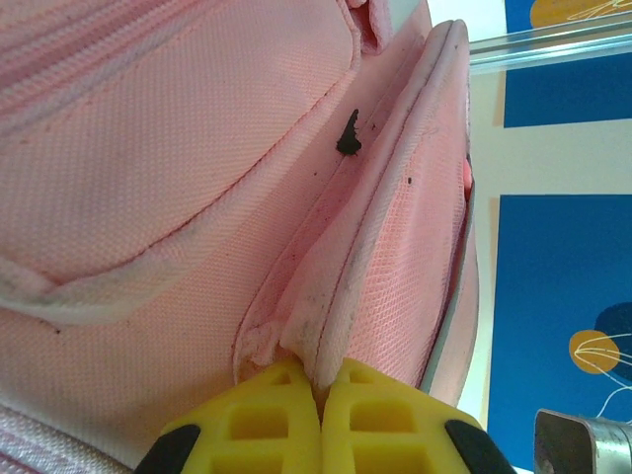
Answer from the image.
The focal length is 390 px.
Along the camera's viewing axis, the student bag seen at (178, 148) is 0.076 m out.
Along the optical axis, the surface at (490, 284) is offset behind the surface at (121, 35) by 0.553 m.
From the viewpoint, the surface at (405, 190) is farther than the surface at (354, 434) by approximately 0.042 m.
The surface at (355, 311) sits 0.085 m from the camera.
The z-distance from the camera to the surface at (141, 270) is 0.070 m.
